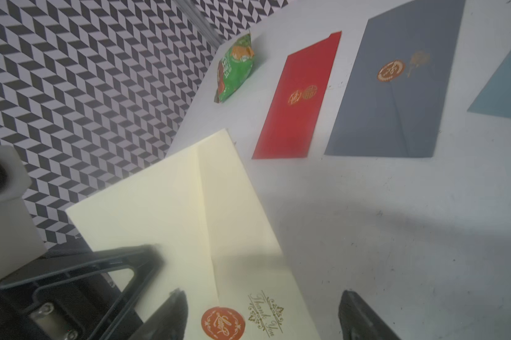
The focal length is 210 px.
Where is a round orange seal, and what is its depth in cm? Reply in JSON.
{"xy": [223, 323], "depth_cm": 12.8}
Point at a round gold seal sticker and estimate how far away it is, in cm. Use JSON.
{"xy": [390, 71], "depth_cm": 24.9}
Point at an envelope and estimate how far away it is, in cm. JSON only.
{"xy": [186, 206], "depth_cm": 11.8}
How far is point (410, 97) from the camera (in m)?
0.221
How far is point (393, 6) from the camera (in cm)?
28.8
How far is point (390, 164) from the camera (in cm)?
20.7
